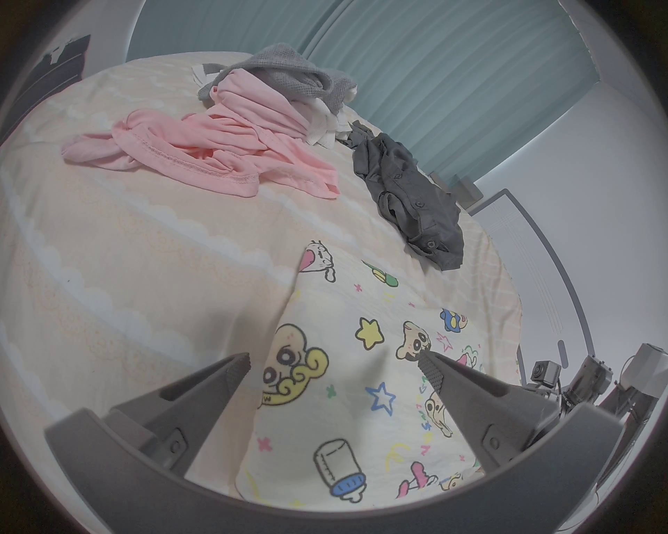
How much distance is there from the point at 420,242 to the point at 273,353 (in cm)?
26.7

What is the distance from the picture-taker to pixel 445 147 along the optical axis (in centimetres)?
117.8

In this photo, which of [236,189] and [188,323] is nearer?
[188,323]

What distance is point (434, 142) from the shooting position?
3.767 ft

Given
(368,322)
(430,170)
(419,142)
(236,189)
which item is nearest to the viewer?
(368,322)

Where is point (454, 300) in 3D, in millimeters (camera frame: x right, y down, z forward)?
(252, 71, 329)

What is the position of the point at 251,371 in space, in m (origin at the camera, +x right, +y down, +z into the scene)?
(-0.052, 0.065, 0.097)

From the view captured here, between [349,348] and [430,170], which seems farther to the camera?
[430,170]

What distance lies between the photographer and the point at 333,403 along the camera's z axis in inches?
3.15

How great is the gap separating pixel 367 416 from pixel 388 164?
1.224 feet

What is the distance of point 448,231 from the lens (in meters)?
0.267

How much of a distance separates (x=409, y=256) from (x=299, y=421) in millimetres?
275

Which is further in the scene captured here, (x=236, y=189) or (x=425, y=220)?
(x=425, y=220)

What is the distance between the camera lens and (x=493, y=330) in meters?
0.464

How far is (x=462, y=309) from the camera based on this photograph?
33.9 centimetres

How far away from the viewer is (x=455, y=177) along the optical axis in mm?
1405

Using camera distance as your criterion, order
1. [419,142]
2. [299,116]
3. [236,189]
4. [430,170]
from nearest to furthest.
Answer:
[236,189] → [299,116] → [419,142] → [430,170]

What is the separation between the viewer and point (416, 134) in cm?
111.8

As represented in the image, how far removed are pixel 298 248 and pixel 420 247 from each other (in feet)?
0.692

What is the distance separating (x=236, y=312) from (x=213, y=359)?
0.033 meters

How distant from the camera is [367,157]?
34.7 centimetres

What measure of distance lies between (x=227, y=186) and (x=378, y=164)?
0.294 m

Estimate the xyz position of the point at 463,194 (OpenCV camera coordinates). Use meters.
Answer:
(1.163, -0.649, 1.321)
